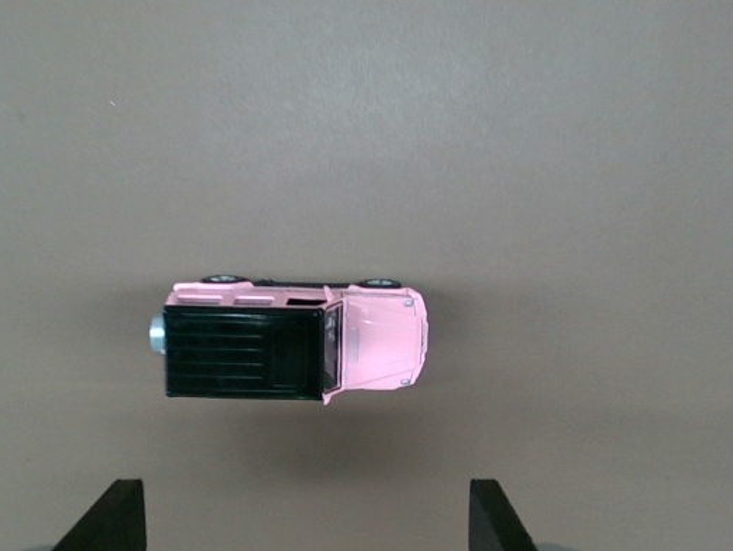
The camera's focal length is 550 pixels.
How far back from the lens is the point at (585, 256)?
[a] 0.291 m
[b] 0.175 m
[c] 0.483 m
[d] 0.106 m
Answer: a
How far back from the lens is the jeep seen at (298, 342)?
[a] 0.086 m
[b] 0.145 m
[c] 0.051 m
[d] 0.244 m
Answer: d
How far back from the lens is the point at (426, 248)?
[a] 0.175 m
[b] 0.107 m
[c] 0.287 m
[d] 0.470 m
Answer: c
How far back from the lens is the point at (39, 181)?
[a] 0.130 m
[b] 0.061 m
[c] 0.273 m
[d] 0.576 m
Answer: c
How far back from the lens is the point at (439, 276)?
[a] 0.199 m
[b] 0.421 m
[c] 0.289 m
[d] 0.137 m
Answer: c
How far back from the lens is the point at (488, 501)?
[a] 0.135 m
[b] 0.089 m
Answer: a
